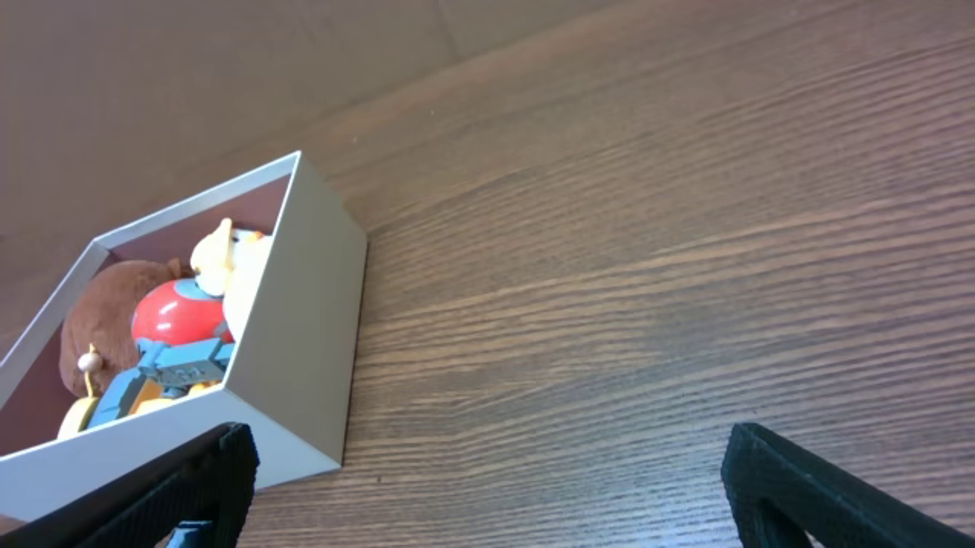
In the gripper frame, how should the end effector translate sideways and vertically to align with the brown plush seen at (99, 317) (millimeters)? 247 left, 86 down
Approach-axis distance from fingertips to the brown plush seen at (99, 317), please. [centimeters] 20.0
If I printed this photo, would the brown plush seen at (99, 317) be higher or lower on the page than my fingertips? higher
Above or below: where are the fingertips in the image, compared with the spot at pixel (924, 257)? below
